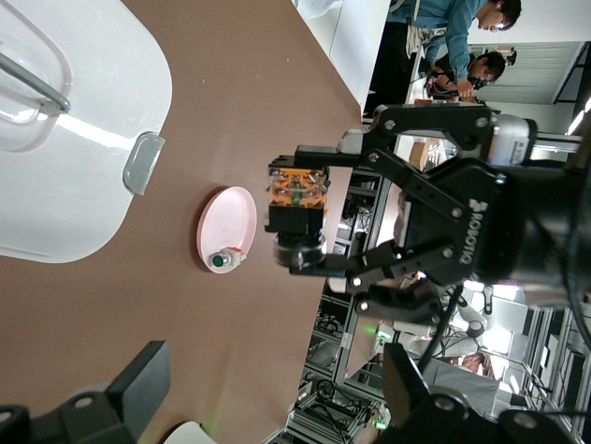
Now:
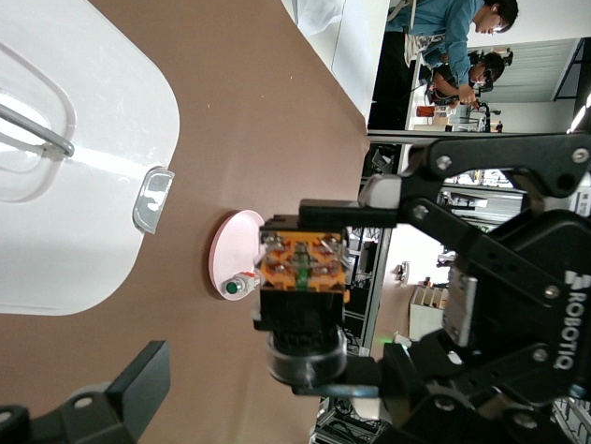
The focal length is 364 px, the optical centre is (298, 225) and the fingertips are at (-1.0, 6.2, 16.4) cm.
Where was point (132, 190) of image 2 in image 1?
[123, 152]
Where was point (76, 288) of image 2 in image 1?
[65, 239]
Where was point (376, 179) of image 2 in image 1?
[347, 134]
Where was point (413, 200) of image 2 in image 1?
[370, 149]
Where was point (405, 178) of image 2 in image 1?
[365, 134]
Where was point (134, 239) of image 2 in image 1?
[123, 198]
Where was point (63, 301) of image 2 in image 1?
[52, 249]
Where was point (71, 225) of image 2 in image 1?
[64, 178]
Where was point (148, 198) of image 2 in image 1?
[138, 160]
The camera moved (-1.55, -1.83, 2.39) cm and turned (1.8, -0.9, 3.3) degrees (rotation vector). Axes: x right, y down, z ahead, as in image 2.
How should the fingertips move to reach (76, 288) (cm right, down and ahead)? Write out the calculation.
Match in image 1: (65, 239)
Lens distortion: small
Corrected for the turn = (65, 239) rotated by (-1.8, 0.9, -3.3) degrees = (74, 263)
Parallax in y = 263 - 288 = -25 px
Pixels from centre = 263 - 225 = 38 px
Depth = (focal length * move down - pixels from centre * move ahead) / parallax = (364 * (-1.83) - 38 * 2.39) / (-25) = (-666.12 - 90.82) / (-25) = -756.94 / (-25) = 30.3 cm
Right of the camera ~ -18.7 cm
Down from the camera ~ 5.4 cm
Offset = (right, down, depth) - fingertips = (-18.7, 5.4, 30.3) - (-1.0, 6.2, 16.4) = (-17.7, -0.8, 13.9) cm
Between the fingers? no
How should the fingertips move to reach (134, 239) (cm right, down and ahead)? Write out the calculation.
Match in image 1: (123, 198)
Lens distortion: small
Corrected for the turn = (123, 198) rotated by (-1.8, 0.9, -3.3) degrees = (129, 219)
Parallax in y = 219 - 239 = -20 px
Pixels from centre = 219 - 225 = -6 px
Depth = (focal length * move down - pixels from centre * move ahead) / parallax = (364 * (-1.83) - (-6) * 2.39) / (-20) = (-666.12 - (-14.34)) / (-20) = -651.78 / (-20) = 32.6 cm
Right of the camera = (x - centre x) * depth / focal length = (134 - 298) * 32.6 / 364 = -14.7 cm
Down from the camera = (y - centre y) * depth / focal length = (239 - 225) * 32.6 / 364 = 1.3 cm
Offset = (right, down, depth) - fingertips = (-14.7, 1.3, 32.6) - (-1.0, 6.2, 16.4) = (-13.7, -4.9, 16.2) cm
Between the fingers? no
